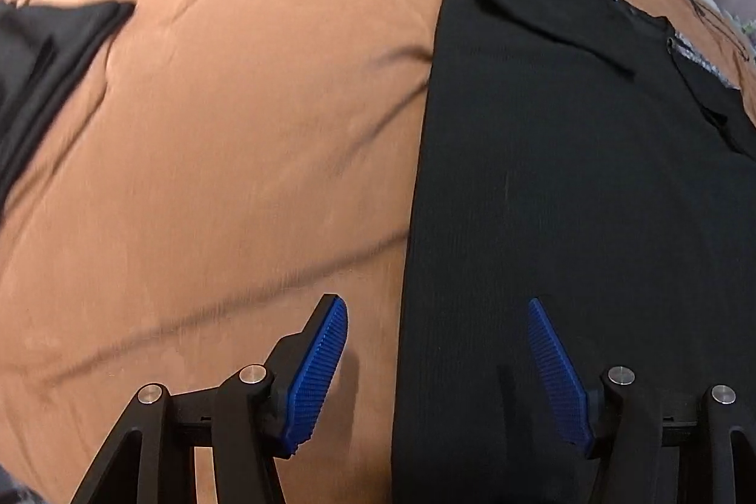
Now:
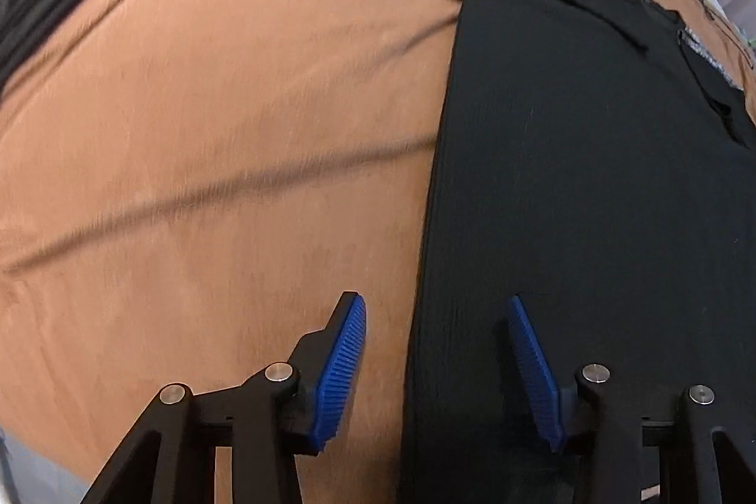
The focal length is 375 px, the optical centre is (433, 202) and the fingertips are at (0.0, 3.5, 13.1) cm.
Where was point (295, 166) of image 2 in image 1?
[277, 283]
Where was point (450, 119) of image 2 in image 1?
[424, 188]
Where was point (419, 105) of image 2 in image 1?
[391, 195]
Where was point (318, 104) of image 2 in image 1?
[294, 210]
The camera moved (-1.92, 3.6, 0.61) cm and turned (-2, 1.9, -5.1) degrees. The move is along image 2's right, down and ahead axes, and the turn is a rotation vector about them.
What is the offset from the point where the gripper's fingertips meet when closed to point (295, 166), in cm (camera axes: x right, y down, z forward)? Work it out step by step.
Match in image 1: (277, 283)
Lens distortion: too large to triangulate
Depth: about 14.5 cm
Right of the camera: about -5.6 cm
Down from the camera: about -1.4 cm
From the fingertips = (right, down, depth) - fingertips = (-5.6, -1.4, 14.5) - (0.0, 3.5, 13.1) = (-5.6, -4.9, 1.4) cm
Between the fingers? no
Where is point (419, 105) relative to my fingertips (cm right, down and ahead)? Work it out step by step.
Match in image 1: (391, 195)
Lens distortion: small
Without the rotation = (391, 195) rotated by (2, -1.9, 5.1) degrees = (380, 178)
Shift in y = 178 - 105 = 73 px
Pixels from centre = 178 - 202 = -24 px
Depth = (focal length * move down - pixels from centre * move ahead) / shift = (375 * 3.6 - (-24) * 0.61) / 73 = (1350 - (-14.64)) / 73 = 1364.64 / 73 = 18.7 cm
Right of the camera = (x - centre x) * depth / focal length = (419 - 433) * 18.7 / 375 = -0.7 cm
Down from the camera = (y - centre y) * depth / focal length = (105 - 202) * 18.7 / 375 = -4.8 cm
From the fingertips = (right, down, depth) - fingertips = (-0.7, -4.8, 18.7) - (0.0, 3.5, 13.1) = (-0.7, -8.3, 5.6) cm
Between the fingers? no
